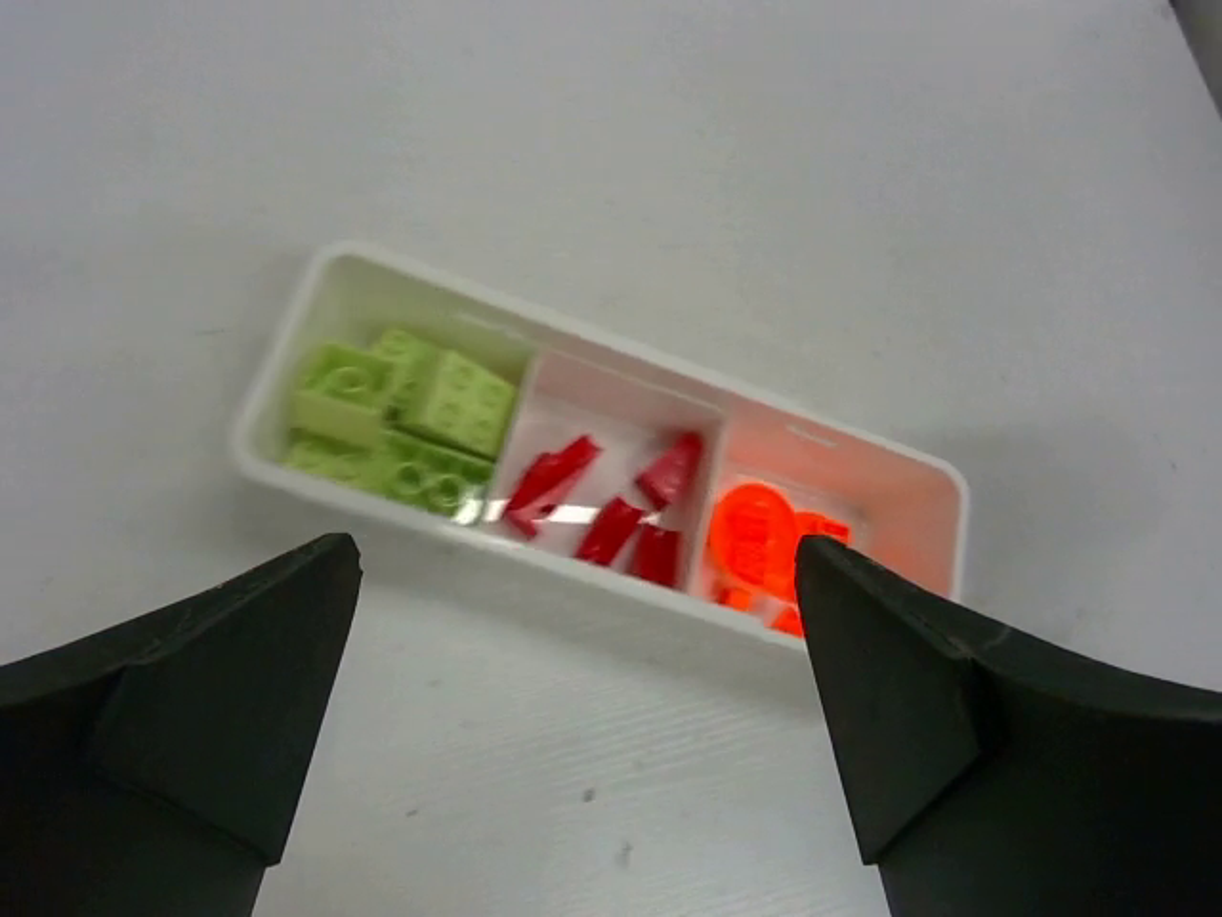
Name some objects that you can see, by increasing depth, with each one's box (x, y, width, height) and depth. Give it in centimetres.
1. green toy brick: [290, 344, 107, 105], 27.9 cm
2. green toy brick: [283, 434, 99, 55], 29.4 cm
3. green toy brick: [391, 352, 125, 106], 29.6 cm
4. green toy brick: [376, 432, 117, 86], 30.1 cm
5. green toy brick: [370, 329, 67, 36], 31.3 cm
6. red plastic piece: [504, 436, 97, 103], 32.5 cm
7. red plastic piece: [575, 497, 68, 68], 33.4 cm
8. red plastic piece: [630, 523, 50, 63], 33.5 cm
9. orange plastic piece: [708, 483, 90, 126], 33.9 cm
10. red plastic piece: [636, 432, 67, 78], 34.1 cm
11. white divided tray: [233, 243, 735, 405], 36.0 cm

